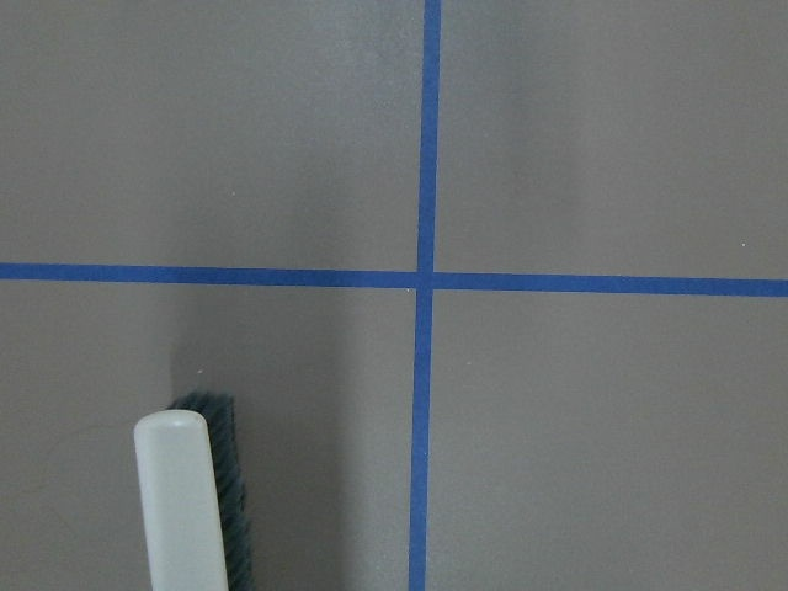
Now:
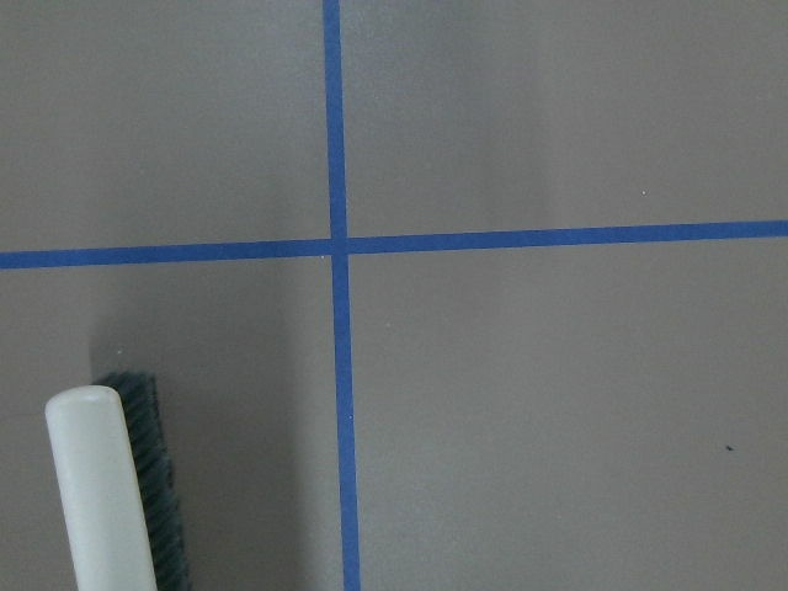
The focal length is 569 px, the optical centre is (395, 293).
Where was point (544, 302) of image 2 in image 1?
[631, 350]
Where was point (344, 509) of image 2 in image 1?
[412, 544]
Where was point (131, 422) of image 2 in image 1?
[214, 446]
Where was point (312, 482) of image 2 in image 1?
[381, 515]
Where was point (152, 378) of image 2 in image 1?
[231, 400]
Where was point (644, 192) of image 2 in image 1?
[743, 244]
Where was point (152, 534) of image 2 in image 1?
[227, 558]
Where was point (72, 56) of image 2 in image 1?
[172, 74]
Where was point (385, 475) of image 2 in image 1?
[456, 515]
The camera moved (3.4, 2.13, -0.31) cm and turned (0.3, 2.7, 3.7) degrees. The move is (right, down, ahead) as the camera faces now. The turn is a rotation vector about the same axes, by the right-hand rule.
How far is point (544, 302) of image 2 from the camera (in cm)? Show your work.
Same point in image 1: (631, 350)
Lens distortion: small
Without the rotation = (631, 350) rotated by (-0.3, -2.7, -3.7) degrees = (603, 338)
Shift in x = 603 - 544 = 59 px
Pixels from centre = 603 - 395 = 208 px
Depth = (focal length * move right - pixels from centre * move ahead) / shift = (569 * 3.4 - 208 * (-0.31)) / 59 = (1934.6 - (-64.48)) / 59 = 1999.08 / 59 = 33.9 cm
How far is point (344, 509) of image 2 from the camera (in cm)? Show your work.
Same point in image 1: (412, 544)
Lens distortion: small
Without the rotation = (412, 544) rotated by (-0.3, -2.7, -3.7) degrees = (401, 547)
Shift in x = 401 - 344 = 57 px
Pixels from centre = 401 - 395 = 6 px
Depth = (focal length * move right - pixels from centre * move ahead) / shift = (569 * 3.4 - 6 * (-0.31)) / 57 = (1934.6 - (-1.86)) / 57 = 1936.46 / 57 = 34.0 cm
